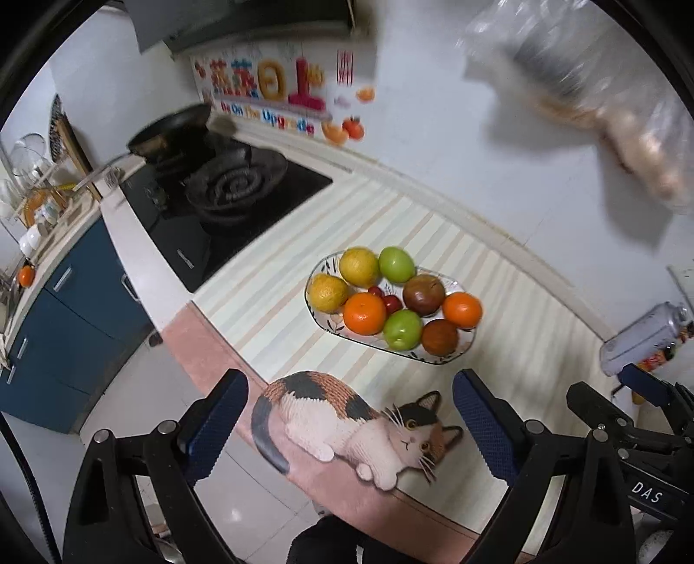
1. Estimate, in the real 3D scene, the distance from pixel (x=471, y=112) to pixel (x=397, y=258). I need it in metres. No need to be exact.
About 0.29 metres
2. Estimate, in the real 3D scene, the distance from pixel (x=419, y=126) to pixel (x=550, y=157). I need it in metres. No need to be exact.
About 0.25 metres
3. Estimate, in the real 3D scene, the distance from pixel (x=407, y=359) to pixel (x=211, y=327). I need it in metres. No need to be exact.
About 0.33 metres
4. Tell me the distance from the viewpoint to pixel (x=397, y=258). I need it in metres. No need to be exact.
About 0.40 metres
